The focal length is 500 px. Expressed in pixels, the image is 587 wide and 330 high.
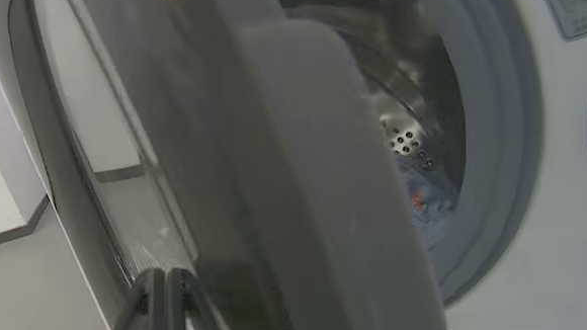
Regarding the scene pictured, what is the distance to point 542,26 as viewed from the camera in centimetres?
26.5

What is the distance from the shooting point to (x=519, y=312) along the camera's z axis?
32.4cm

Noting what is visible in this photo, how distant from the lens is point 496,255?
31.9 cm

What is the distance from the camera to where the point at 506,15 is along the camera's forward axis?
269 millimetres

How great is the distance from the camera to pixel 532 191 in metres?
0.296
